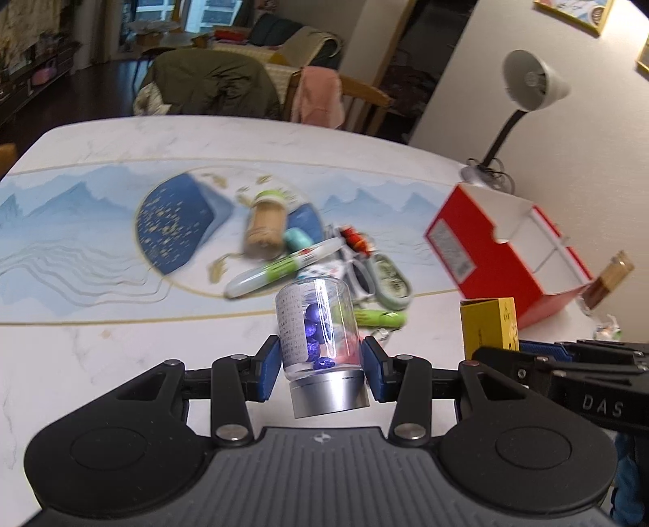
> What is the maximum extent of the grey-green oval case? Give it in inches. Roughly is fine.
3 in.
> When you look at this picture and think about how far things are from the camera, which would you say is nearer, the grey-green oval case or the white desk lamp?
The grey-green oval case.
